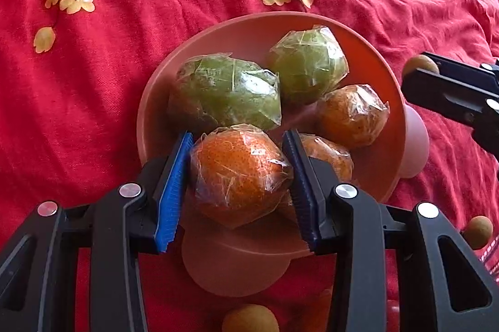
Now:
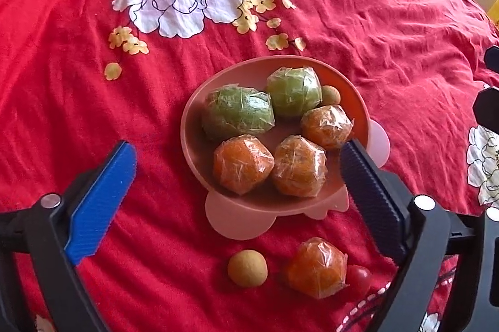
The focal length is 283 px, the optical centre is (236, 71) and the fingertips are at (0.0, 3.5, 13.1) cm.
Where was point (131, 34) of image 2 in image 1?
out of view
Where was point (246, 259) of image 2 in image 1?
[248, 318]
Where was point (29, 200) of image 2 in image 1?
out of view
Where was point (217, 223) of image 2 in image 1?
[201, 273]
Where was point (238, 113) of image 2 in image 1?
[226, 99]
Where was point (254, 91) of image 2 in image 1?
[255, 67]
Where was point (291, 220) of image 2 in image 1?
[309, 260]
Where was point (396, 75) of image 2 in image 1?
[421, 45]
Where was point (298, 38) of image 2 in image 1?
out of view
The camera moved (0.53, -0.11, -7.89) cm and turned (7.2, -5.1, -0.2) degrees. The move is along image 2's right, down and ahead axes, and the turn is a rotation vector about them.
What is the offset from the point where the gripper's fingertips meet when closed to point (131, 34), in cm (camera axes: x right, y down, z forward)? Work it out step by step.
Match in image 1: out of view, so can't triangulate
Depth by eye ≈ 25.4 cm
Right of the camera ≈ -10.0 cm
Down from the camera ≈ -3.5 cm
Offset = (right, down, depth) - fingertips = (-10.0, -3.5, 25.4) - (0.0, 3.5, 13.1) = (-10.0, -7.0, 12.3) cm
If I closed now, would that point be between the fingertips? no
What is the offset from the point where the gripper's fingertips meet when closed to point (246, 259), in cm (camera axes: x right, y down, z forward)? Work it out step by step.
Match in image 1: (248, 318)
Lens distortion: too large to triangulate
Depth by eye ≈ 14.9 cm
Right of the camera ≈ 0.6 cm
Down from the camera ≈ 11.8 cm
Offset = (right, down, depth) - fingertips = (0.6, 11.8, 14.9) - (0.0, 3.5, 13.1) = (0.6, 8.3, 1.8) cm
If I closed now, would that point be between the fingertips? no
